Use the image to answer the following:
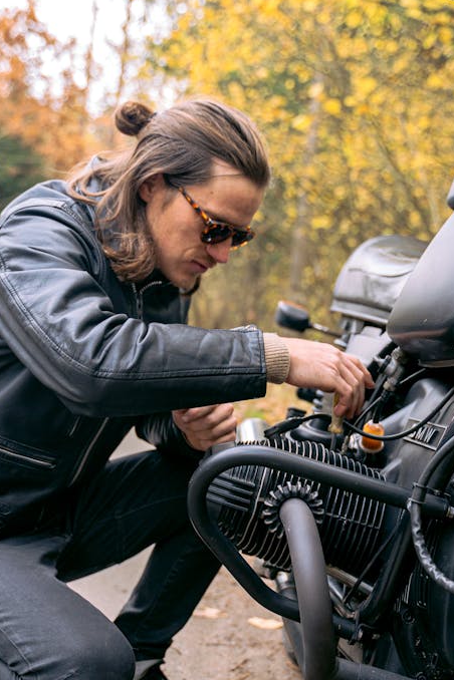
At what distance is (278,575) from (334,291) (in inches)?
55.5

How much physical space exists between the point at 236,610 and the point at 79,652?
1.72 meters

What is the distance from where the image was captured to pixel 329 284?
30.9ft

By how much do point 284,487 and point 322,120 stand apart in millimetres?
6634

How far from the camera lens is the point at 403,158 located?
706 centimetres

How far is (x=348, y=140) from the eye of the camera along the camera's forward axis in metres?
7.38

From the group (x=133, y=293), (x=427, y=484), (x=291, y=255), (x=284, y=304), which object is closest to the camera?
(x=427, y=484)

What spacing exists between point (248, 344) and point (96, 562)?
103 centimetres

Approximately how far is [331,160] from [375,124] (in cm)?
136

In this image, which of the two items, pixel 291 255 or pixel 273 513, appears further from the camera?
pixel 291 255

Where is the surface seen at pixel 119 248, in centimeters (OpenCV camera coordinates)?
(-26, -22, 229)

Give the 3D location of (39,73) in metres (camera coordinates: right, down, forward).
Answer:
(-5.33, -7.56, 27.15)

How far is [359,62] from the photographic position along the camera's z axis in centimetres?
748

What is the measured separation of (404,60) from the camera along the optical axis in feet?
23.3

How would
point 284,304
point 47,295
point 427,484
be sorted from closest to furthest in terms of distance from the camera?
point 427,484 < point 47,295 < point 284,304

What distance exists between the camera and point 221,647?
322 cm

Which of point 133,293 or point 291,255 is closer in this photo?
point 133,293

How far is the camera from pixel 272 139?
8.71 metres

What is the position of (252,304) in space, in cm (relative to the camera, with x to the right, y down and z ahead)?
(31, -43, 1142)

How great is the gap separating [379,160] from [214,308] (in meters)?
4.51

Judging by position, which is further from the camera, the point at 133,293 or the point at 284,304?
the point at 284,304

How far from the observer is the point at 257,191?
7.75 ft

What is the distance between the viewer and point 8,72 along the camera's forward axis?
88.2 feet
